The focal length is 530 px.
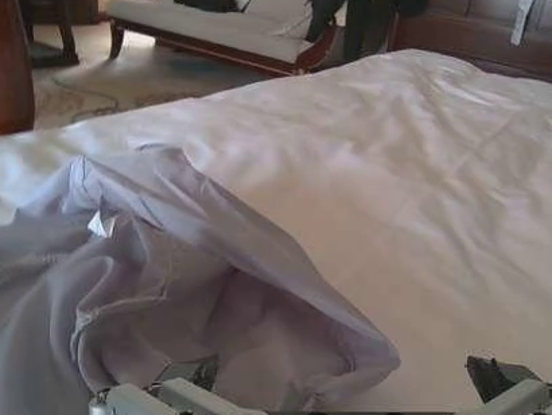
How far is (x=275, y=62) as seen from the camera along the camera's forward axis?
3.16 m

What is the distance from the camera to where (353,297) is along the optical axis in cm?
38.9

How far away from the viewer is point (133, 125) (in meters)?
0.66

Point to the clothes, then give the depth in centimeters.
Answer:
(229, 268), 31.8 centimeters

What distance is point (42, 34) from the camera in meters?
4.31

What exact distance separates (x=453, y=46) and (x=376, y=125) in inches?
92.09

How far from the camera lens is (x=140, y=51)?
4.18 m

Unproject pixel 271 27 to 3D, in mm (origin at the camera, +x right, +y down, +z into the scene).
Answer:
(-21, -1129, 3417)

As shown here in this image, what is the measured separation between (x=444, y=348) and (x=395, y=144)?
39.1cm

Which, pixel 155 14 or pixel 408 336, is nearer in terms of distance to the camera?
pixel 408 336

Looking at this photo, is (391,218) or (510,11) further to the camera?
(510,11)

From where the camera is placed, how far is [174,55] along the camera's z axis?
4.18 metres

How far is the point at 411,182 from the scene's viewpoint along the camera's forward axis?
0.57 m

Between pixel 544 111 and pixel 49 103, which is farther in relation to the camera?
pixel 49 103

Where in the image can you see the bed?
(501, 187)

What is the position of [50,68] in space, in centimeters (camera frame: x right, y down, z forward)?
(-138.1, -85.3, 342.1)

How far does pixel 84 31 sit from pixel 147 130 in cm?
444.1

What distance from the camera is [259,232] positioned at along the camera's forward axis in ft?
1.12

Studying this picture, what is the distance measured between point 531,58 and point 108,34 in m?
3.42
